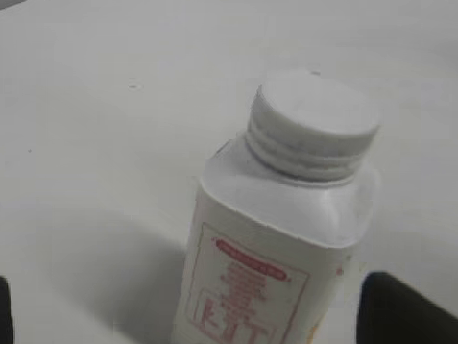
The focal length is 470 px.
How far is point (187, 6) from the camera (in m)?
0.51
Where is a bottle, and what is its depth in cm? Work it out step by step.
Position in the image: (271, 291)
Edges: (198, 188), (348, 267)
Apparent span = √((348 - 198)² + (267 - 188)²) = 170 px
Actual span ≈ 5.9 cm
Distance = focal length · actual span / apparent span = 470 · 5.9 / 170 = 16.3 cm
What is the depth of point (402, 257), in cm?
27.6
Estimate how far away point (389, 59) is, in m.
0.47
